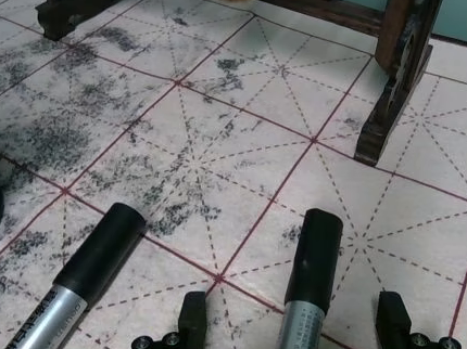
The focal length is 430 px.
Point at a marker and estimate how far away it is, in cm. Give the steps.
Pixel: (314, 246)
Edge pixels: (284, 297), (328, 306)
Apparent span = sqrt((328 - 284)^2 + (306 - 297)^2) = 45 px
Actual span: about 1.8 cm
Depth = focal length * actual span / apparent span = 430 * 1.8 / 45 = 17.2 cm
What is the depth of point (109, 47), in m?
0.314
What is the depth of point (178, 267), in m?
0.202
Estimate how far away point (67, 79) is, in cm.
29.0
